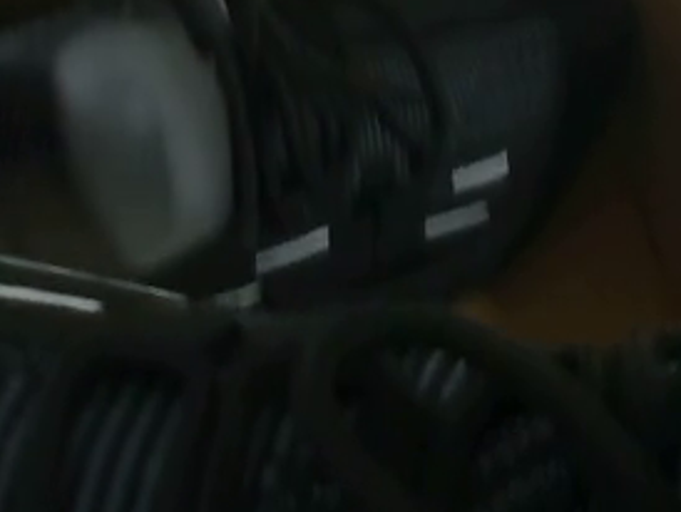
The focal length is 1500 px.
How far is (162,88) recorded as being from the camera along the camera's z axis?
1.136 ft

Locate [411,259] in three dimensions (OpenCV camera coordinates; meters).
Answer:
(0.018, 0.001, 0.386)

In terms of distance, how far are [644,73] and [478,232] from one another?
8.2 cm

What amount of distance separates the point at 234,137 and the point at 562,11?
13.7cm

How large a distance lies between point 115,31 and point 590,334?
0.169 meters

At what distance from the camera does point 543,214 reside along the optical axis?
431 mm

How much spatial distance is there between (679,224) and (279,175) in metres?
0.152

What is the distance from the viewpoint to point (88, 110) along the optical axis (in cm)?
36.7

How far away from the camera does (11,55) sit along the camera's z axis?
351 millimetres

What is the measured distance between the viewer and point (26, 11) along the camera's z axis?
346 millimetres

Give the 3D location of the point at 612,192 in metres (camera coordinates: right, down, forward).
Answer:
(0.081, -0.019, 0.466)

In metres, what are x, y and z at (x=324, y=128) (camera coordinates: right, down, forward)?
(-0.004, -0.030, 0.351)

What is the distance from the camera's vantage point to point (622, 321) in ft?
1.465

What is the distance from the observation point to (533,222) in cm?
42.6

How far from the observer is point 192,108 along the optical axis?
0.340m

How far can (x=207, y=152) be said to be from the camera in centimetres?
33.8

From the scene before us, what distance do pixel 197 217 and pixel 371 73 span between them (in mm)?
61
